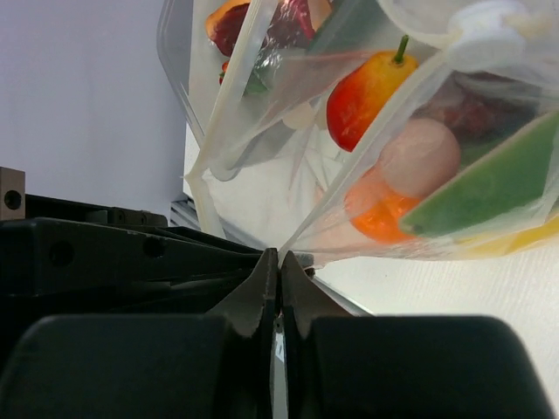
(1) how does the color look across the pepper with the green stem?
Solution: yellow blending into red-orange
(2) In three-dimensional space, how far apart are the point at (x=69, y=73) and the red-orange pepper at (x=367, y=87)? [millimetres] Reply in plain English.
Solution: About 565mm, straight-line.
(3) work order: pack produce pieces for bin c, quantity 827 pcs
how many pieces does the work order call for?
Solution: it calls for 827 pcs.
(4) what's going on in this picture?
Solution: a black robot gripper is at the edge of a clear plastic bag or liner with colorful toy-like fruit and veg behind it, over a pale surface.
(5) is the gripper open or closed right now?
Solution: closed, or nearly so
